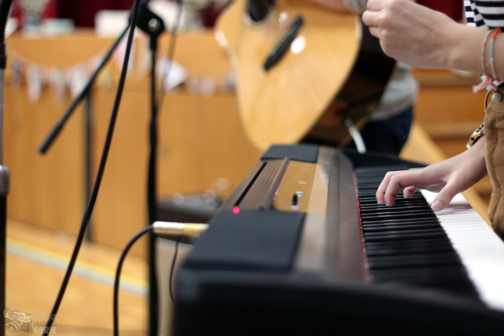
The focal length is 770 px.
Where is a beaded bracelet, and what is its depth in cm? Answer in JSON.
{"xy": [491, 54], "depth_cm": 89.3}
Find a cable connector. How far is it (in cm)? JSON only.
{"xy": [179, 228], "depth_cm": 91.8}
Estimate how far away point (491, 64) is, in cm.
89.6
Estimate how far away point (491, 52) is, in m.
0.893
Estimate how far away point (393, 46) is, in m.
0.948
